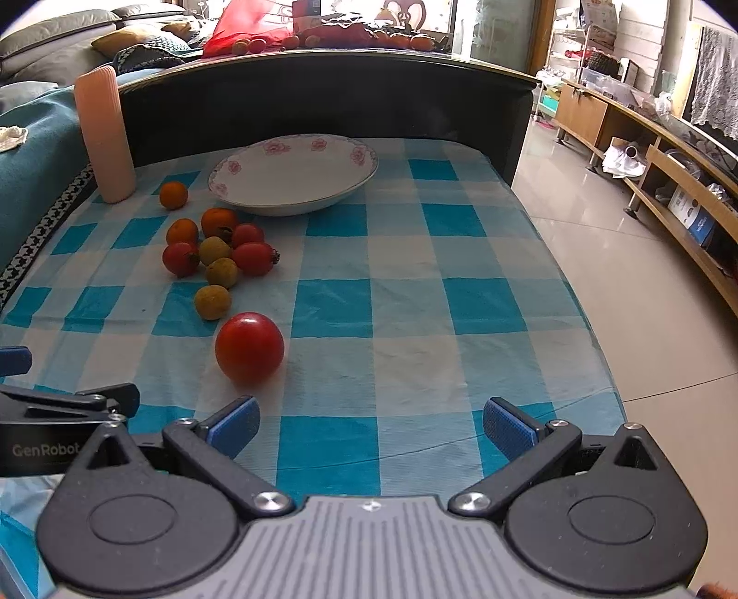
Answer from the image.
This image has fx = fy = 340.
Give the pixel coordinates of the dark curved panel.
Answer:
[322, 96]
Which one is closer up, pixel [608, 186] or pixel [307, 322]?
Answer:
pixel [307, 322]
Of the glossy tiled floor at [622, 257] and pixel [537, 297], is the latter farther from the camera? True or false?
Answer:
False
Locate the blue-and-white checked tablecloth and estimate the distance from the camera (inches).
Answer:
[415, 286], 10.1 inches
